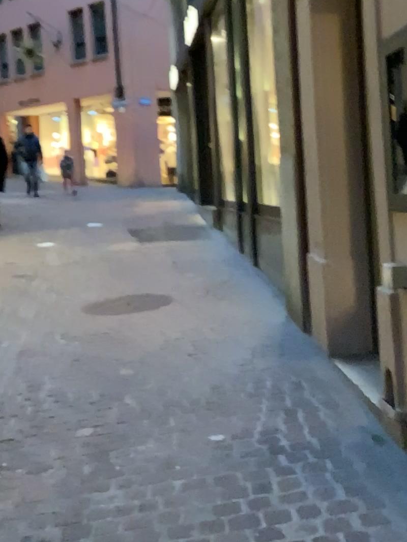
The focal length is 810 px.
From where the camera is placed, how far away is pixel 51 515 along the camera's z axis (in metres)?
2.92

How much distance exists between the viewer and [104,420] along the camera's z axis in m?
3.84

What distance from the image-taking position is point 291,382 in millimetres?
4090

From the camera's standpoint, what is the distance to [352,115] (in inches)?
164

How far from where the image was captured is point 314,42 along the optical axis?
14.5 ft

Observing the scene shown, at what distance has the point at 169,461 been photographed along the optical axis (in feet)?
10.7

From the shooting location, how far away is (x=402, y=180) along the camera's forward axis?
282cm

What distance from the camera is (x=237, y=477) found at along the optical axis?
9.99 feet

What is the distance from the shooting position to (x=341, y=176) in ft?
14.6
